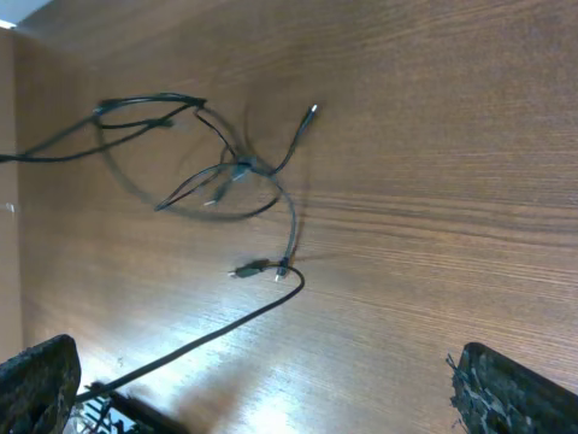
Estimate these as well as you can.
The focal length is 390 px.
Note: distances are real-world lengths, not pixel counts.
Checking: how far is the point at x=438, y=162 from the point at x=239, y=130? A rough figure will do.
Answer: 241 mm
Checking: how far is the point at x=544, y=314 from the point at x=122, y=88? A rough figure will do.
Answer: 636 mm
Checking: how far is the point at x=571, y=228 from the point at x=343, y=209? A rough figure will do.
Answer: 184 mm
